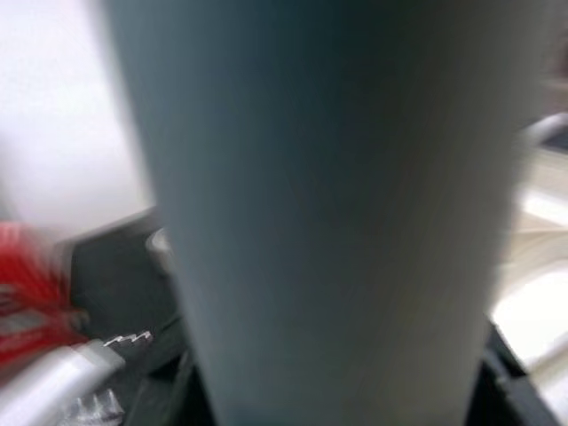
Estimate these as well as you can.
How far is pixel (194, 381) from pixel (274, 140)?
a: 1.9 in b: 3.3 in c: 0.6 in d: 1.1 in
Answer: a
For this image, determine the depth of pixel (369, 55).
a: 1.5 in b: 2.5 in
Answer: a
I'd like to know the distance between pixel (369, 55) and pixel (150, 376).
a: 2.5 in b: 4.4 in c: 1.4 in
Answer: a
the depth at pixel (501, 406)?
a: 1.1 in b: 2.3 in
Answer: b
Which object, pixel (194, 381) or pixel (274, 140), has more distance to the camera?
a: pixel (274, 140) b: pixel (194, 381)
Answer: b
What's the camera's distance to pixel (335, 310)?
a: 2.0 in b: 3.1 in
Answer: a
Tell me the distance between the camera and pixel (322, 321).
a: 21.1 in b: 4.5 in c: 9.7 in d: 2.1 in
Answer: d
How far apart, point to point, are pixel (501, 406) and pixel (335, 310)?
a: 1.4 in b: 0.7 in
Answer: a
